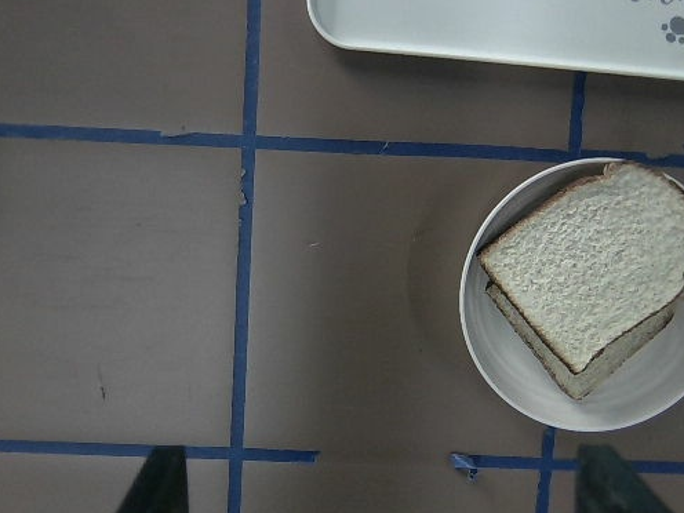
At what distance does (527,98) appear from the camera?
1.548 ft

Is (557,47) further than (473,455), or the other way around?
(473,455)

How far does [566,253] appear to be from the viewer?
17.70 inches

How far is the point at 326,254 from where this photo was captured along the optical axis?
48.3 centimetres

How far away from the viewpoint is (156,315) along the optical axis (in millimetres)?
485

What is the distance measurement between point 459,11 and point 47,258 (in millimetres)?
356

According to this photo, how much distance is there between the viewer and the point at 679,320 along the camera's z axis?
0.493m

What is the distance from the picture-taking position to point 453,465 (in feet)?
1.670

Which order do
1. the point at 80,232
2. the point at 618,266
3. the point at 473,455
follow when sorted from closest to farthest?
the point at 618,266, the point at 80,232, the point at 473,455

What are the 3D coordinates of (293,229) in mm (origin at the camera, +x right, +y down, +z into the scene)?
(-37, -20, 479)

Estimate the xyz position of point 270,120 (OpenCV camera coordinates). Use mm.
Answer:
(-53, -101, 467)

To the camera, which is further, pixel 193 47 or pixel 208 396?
pixel 208 396

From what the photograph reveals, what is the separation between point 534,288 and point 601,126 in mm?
136

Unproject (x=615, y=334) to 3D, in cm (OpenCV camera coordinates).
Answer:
(18.9, 5.4, 44.8)

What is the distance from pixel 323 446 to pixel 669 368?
0.269 meters

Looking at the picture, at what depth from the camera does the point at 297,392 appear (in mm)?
497

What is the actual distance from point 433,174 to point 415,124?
1.55 inches

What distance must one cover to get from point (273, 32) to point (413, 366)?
272mm

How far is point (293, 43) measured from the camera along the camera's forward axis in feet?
1.508

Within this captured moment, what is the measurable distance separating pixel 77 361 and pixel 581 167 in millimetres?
402

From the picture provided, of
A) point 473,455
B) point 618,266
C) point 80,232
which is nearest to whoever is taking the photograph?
point 618,266

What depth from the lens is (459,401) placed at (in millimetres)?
503

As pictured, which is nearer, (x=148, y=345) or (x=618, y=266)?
(x=618, y=266)
